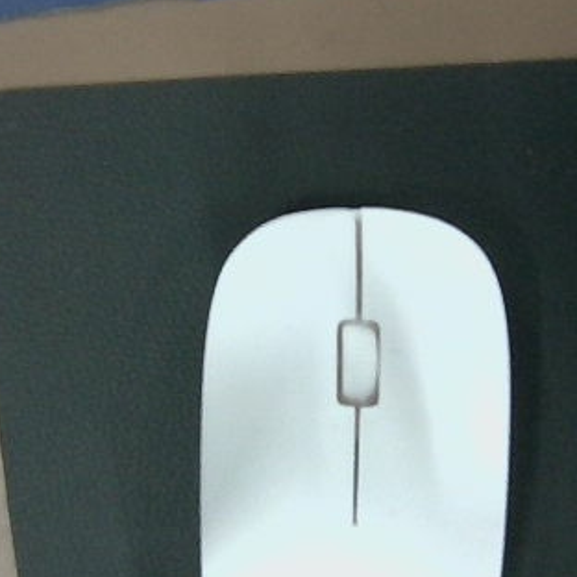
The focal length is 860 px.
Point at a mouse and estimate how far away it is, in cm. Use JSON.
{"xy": [356, 368], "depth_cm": 16.3}
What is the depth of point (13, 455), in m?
0.185
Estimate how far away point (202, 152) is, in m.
0.174
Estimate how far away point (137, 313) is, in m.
0.180
